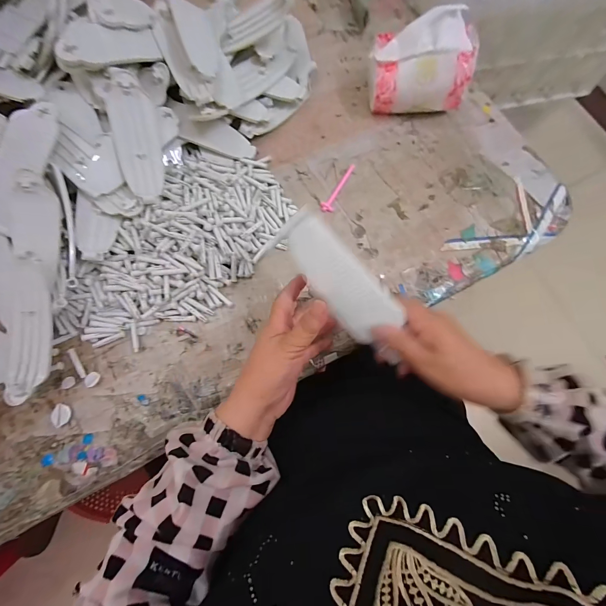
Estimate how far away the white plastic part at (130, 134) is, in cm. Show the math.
Endpoints: (120, 68), (151, 202)
Physical size ≈ 16.7 cm
Apparent size = √((151 - 120)² + (202 - 68)²) = 138 px
Focal length ≈ 290 px
Depth = focal length · physical size / apparent size = 290 · 16.7 / 138 = 35.1 cm
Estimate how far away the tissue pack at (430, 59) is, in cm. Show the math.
Endpoints: (435, 6), (435, 112)
Physical size ≈ 15.2 cm
Apparent size = 112 - 6 = 106 px
Depth = focal length · physical size / apparent size = 290 · 15.2 / 106 = 41.6 cm
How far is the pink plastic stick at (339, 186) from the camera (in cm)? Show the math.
Endpoints: (351, 164), (325, 212)
Physical size ≈ 7.7 cm
Apparent size = √((351 - 325)² + (212 - 164)²) = 55 px
Depth = focal length · physical size / apparent size = 290 · 7.7 / 55 = 40.6 cm
